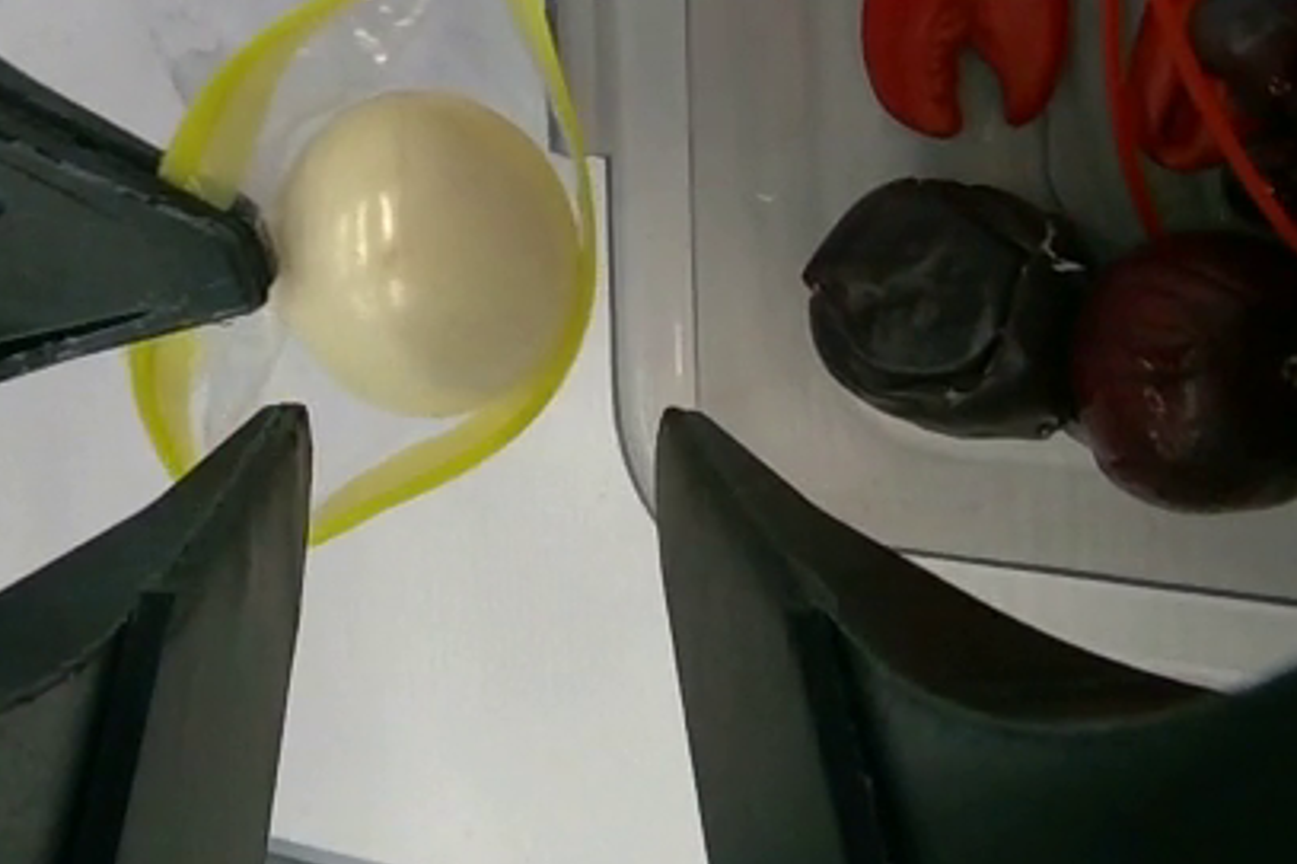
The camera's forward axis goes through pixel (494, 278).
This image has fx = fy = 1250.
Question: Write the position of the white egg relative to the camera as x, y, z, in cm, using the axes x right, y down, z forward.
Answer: (-1.0, -0.8, 17.0)

